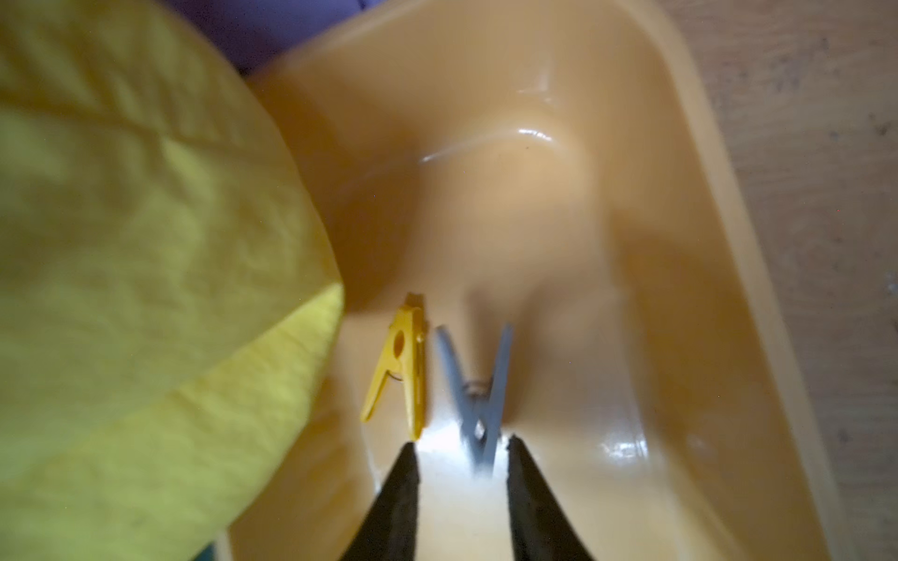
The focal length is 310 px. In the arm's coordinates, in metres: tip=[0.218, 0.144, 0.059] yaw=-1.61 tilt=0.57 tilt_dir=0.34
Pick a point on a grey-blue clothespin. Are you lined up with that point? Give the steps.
Grey-blue clothespin: at (481, 388)
Going straight down, the gripper lands at: (476, 415)
Error right in the image: about 0.001 m
Error up in the image: about 0.007 m
Image right, in the arm's axes = (cos(yaw), sin(yaw)) = (cos(-1.61), sin(-1.61)) = (-0.039, -0.999)
Image up, in the arm's axes = (-sin(yaw), cos(yaw)) = (0.999, -0.039)
Move = error right * image right + error up * image up = 0.001 * (-0.039, -0.999) + 0.007 * (0.999, -0.039) = (0.007, -0.001) m
New position = tip + move = (0.218, 0.144) + (0.007, -0.001) = (0.225, 0.143) m
Length of the move = sqrt(0.007^2 + (-0.001)^2) = 0.007 m
Lined up (within 0.02 m)? 0.007 < 0.02, so yes
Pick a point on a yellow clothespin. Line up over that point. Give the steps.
Yellow clothespin: at (401, 370)
Going straight down, the gripper lands at: (476, 415)
Error right in the image: about -0.033 m
Error up in the image: about 0.015 m
Image right, in the arm's axes = (cos(yaw), sin(yaw)) = (cos(-1.61), sin(-1.61)) = (-0.039, -0.999)
Image up, in the arm's axes = (-sin(yaw), cos(yaw)) = (0.999, -0.039)
Move = error right * image right + error up * image up = -0.033 * (-0.039, -0.999) + 0.015 * (0.999, -0.039) = (0.016, 0.032) m
New position = tip + move = (0.218, 0.144) + (0.016, 0.032) = (0.234, 0.176) m
Length of the move = sqrt(0.016^2 + 0.032^2) = 0.036 m
Lined up before the move (within 0.02 m)? 0.036 >= 0.02, so no
